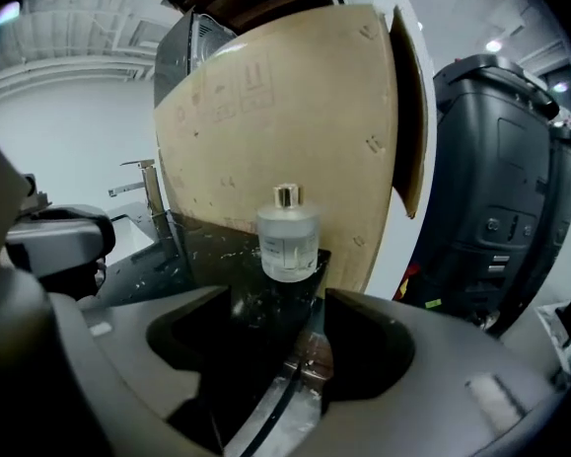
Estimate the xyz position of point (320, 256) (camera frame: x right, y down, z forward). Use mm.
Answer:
(47, 38, 199)

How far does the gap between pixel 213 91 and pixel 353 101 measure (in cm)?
20.0

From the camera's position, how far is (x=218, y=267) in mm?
182

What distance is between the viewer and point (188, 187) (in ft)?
0.99

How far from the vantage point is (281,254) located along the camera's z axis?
0.469 feet

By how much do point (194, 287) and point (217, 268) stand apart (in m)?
0.04

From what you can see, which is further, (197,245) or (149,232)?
(149,232)

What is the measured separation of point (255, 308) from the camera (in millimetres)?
131

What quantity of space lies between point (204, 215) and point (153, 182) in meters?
0.21

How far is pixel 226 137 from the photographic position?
19.4 centimetres

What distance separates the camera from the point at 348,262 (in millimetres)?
227

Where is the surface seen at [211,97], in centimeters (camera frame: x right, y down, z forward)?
(-11.3, -20.1, 16.3)

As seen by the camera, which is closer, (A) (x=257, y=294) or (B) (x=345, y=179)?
(A) (x=257, y=294)

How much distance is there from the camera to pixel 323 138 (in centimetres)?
15.1

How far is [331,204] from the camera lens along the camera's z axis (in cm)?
19.2

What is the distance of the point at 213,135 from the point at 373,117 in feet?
0.76

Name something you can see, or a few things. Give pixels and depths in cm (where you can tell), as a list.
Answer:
- dark grey bin (502,166)
- tap (150,185): 32.2 cm
- tall cardboard box (285,116): 15.1 cm
- bottle (287,235): 13.3 cm
- black sink counter (217,265): 18.7 cm

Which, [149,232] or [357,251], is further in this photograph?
[149,232]
